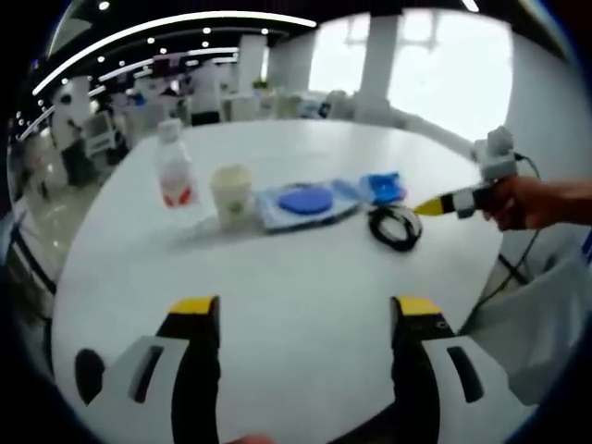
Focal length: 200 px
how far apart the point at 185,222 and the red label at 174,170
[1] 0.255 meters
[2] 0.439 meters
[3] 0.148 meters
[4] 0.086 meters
[4]
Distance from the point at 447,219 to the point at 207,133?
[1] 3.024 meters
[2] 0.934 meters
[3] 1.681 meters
[2]
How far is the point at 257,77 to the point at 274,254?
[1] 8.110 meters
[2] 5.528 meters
[2]
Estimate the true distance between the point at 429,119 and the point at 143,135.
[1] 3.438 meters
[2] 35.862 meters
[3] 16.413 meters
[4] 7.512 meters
[1]
